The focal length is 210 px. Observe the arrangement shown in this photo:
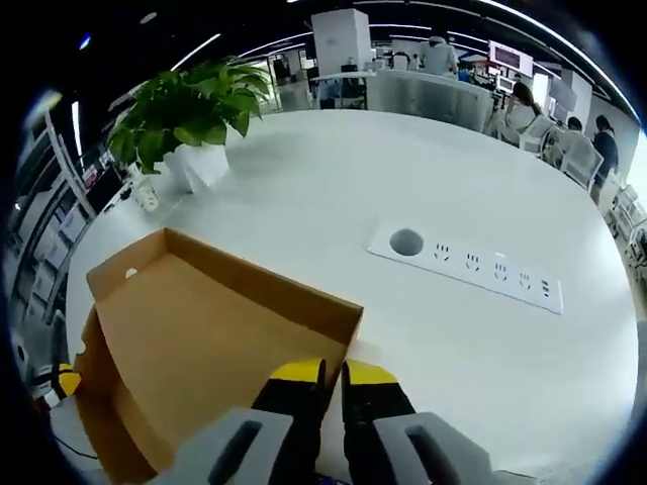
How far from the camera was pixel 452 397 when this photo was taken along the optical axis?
14.0 centimetres

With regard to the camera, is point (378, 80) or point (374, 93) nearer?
point (378, 80)

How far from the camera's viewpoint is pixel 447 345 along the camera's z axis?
171 mm

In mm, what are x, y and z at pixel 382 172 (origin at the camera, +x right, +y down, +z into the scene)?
(86, -157, 350)

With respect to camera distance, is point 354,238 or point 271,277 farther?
point 354,238

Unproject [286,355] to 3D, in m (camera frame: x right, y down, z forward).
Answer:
(-0.039, 0.079, 0.162)

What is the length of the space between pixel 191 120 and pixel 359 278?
1.285 feet

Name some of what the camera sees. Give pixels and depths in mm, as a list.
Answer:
- socket strip (476, 271): 213 mm

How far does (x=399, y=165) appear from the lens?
1.185 ft

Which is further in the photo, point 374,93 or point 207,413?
point 374,93

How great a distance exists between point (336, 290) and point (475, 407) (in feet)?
0.620

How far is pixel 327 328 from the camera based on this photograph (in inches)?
6.87

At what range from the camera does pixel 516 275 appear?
19.9cm

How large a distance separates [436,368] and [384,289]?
0.317ft

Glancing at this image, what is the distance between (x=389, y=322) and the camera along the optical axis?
19.4 centimetres

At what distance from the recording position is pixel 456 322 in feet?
0.599

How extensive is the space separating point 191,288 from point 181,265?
0.055 metres

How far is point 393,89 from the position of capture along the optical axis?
6.452ft
